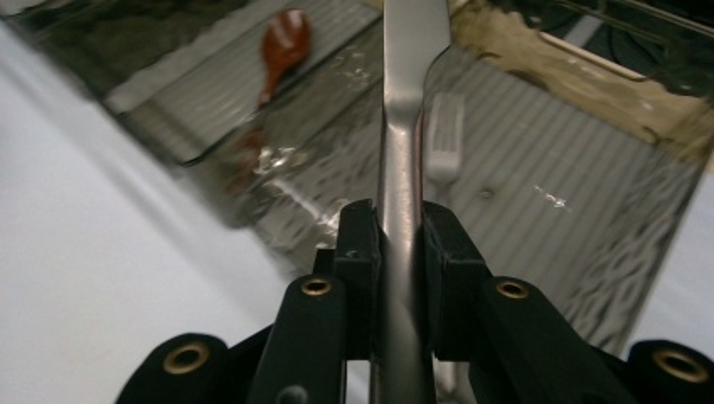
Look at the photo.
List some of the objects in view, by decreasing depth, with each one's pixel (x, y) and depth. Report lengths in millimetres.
1. red spoon: [287, 41], 302 mm
2. clear plastic tray: [588, 125], 276 mm
3. white plastic fork: [443, 159], 256 mm

